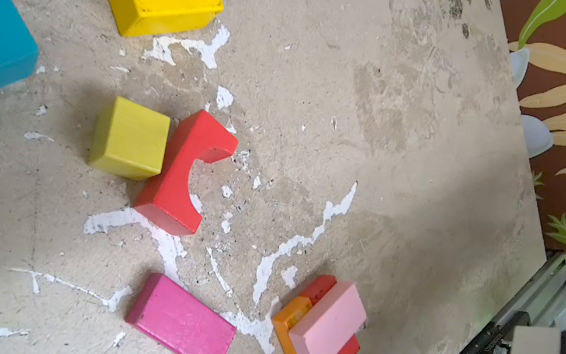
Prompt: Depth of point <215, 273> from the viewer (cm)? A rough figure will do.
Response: Maybe 25 cm.

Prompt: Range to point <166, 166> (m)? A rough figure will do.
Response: Its depth is about 0.21 m.

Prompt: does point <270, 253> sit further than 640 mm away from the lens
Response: nope

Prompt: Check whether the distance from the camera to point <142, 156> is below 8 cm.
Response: nope

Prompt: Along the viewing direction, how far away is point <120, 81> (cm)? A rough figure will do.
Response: I'd say 22 cm.

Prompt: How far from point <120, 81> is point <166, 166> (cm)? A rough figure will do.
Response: About 6 cm.

